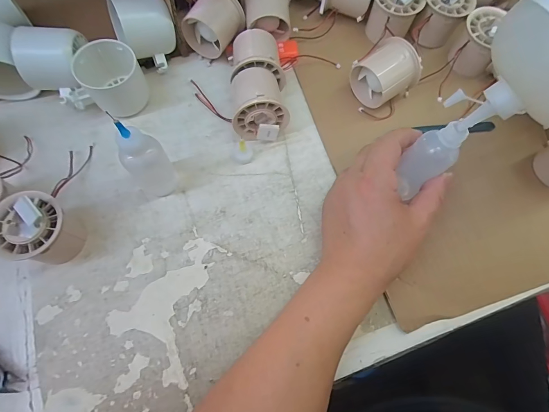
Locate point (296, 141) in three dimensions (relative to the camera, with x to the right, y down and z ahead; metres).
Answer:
(0.024, -0.069, 0.342)

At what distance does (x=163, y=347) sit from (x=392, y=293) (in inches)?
8.14

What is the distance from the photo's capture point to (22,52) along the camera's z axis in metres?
0.300

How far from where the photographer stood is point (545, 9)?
6.75 inches

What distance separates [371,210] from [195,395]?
8.18 inches

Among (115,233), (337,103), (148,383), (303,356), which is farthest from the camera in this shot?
(337,103)

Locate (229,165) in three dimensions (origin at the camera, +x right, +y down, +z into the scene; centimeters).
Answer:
(-4.6, -4.2, 33.2)

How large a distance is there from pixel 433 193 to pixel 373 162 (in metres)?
0.060

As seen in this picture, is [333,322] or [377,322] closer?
[333,322]

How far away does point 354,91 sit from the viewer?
351mm

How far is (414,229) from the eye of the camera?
23.8 centimetres

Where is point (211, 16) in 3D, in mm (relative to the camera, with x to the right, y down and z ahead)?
(-64, -191, 324)

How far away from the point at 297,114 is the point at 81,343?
299 millimetres

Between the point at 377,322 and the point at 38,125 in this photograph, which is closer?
the point at 377,322

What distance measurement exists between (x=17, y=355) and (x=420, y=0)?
0.518m

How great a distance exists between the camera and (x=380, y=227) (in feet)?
0.764

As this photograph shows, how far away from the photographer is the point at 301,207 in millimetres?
318

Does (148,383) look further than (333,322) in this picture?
Yes

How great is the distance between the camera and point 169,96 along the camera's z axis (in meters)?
0.357

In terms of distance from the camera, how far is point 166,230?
0.309 metres

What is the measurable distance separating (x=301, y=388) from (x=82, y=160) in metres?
0.292

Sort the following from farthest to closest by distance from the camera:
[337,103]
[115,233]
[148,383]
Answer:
[337,103] > [115,233] > [148,383]

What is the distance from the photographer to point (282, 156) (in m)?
0.336
